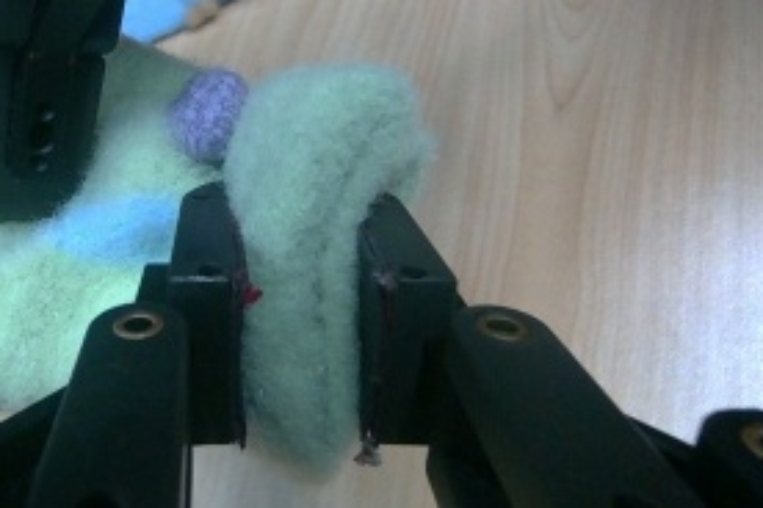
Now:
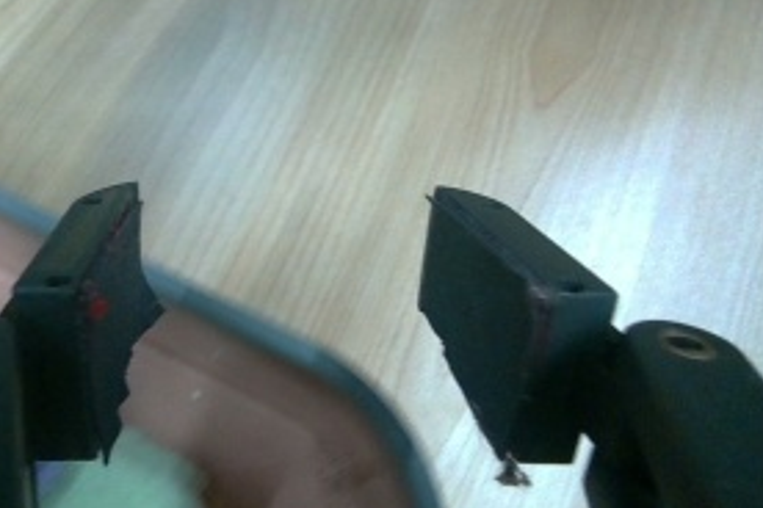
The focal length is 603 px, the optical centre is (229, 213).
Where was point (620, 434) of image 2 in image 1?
on the gripper
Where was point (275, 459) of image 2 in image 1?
out of view
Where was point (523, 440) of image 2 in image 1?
on the gripper
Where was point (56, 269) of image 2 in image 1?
on the gripper
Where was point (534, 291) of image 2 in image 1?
on the gripper
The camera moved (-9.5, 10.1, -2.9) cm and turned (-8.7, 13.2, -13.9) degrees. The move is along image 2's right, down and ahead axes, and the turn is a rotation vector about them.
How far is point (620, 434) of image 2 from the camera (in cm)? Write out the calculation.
Same point in image 1: it moves with the camera, so can't triangulate
Depth by eye: about 6.6 cm
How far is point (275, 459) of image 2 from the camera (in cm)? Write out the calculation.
Same point in image 1: out of view, so can't triangulate
Depth by eye: about 18.6 cm
